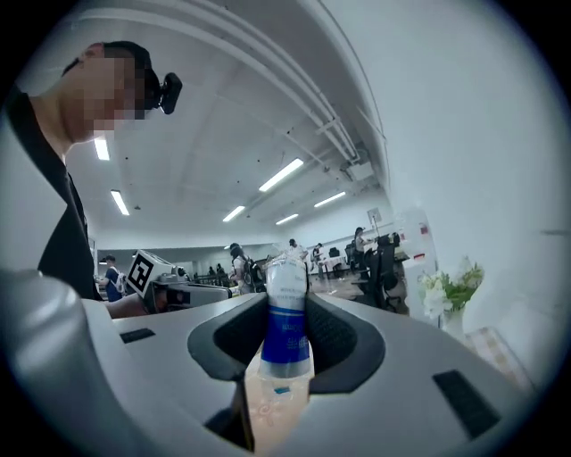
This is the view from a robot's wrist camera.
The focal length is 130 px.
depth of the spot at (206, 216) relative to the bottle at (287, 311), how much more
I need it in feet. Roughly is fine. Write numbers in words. Sixteen feet.
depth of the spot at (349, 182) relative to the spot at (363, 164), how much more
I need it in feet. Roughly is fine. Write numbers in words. Five feet.
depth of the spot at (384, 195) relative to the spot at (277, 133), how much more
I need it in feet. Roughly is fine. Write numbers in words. Seven feet.
